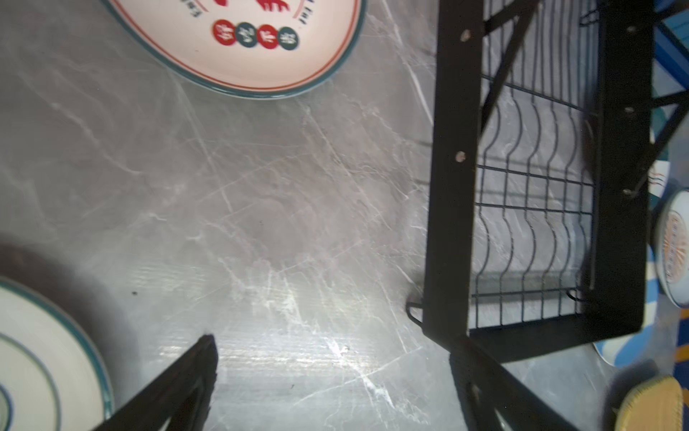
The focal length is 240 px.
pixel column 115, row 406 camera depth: 0.171 metres
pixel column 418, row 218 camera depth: 0.256 metres
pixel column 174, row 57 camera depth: 0.165 metres
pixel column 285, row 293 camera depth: 0.210 metres
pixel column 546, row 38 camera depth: 0.318 metres
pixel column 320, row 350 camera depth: 0.221 metres
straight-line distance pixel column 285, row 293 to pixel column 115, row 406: 0.134 metres
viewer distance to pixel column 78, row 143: 0.163 metres
